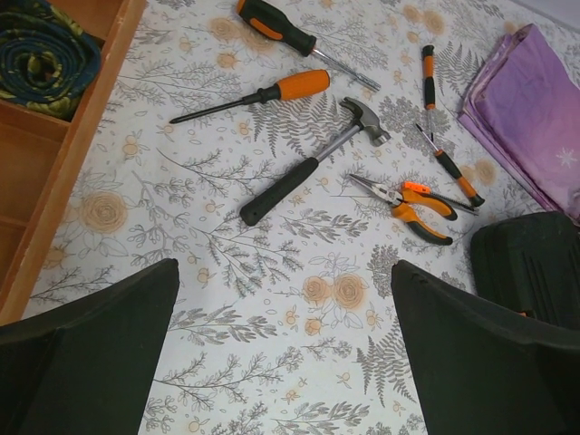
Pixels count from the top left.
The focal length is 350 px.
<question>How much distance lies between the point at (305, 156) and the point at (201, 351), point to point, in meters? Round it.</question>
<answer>0.23</answer>
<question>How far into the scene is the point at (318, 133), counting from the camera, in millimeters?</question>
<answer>415</answer>
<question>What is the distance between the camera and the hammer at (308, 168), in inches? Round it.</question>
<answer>15</answer>
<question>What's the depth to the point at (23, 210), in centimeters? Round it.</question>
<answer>29</answer>
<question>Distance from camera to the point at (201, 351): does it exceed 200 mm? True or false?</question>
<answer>true</answer>
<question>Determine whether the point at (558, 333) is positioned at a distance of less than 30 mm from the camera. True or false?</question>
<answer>false</answer>
